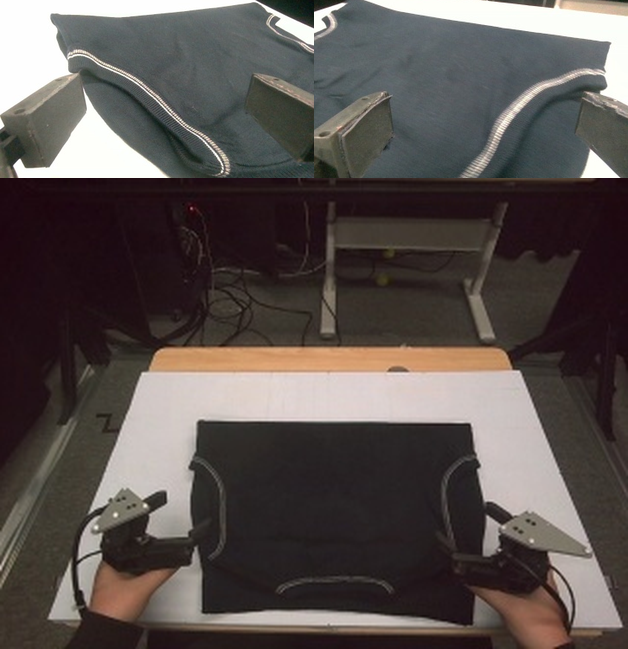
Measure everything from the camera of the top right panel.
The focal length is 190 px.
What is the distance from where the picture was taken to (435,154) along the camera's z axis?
0.151 m

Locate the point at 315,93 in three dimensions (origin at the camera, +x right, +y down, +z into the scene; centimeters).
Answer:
(-16.9, 0.5, 19.9)

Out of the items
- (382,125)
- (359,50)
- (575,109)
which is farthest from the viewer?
(359,50)

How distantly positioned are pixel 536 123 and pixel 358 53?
269 mm

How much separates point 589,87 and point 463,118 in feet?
0.433

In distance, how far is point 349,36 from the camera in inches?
13.02

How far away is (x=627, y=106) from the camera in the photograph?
0.242ft

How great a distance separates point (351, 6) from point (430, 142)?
38.5 cm

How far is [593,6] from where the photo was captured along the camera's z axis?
140.4cm

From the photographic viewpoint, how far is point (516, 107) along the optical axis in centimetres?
18.0

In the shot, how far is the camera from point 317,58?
27.7cm

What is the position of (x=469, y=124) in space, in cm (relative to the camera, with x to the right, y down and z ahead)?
(-0.2, 3.3, 17.2)

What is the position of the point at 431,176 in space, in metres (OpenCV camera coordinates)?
(-0.030, 0.065, 0.137)

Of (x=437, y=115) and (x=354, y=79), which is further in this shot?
(x=354, y=79)

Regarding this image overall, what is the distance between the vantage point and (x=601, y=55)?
0.215 metres

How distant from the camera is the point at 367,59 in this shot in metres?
0.268

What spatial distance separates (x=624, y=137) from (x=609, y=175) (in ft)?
0.323

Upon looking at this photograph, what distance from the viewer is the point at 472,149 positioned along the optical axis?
15.3cm

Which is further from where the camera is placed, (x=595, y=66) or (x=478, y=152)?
(x=595, y=66)

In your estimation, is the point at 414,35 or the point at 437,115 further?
the point at 414,35

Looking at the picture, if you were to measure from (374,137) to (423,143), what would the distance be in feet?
0.290

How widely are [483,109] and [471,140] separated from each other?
1.48 inches

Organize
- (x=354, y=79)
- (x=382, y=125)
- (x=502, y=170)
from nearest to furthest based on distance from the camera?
1. (x=382, y=125)
2. (x=502, y=170)
3. (x=354, y=79)
